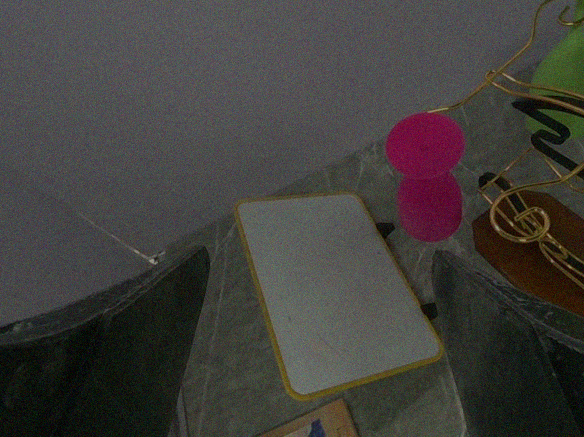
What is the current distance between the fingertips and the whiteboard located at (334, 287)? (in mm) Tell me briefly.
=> Roughly 401 mm.
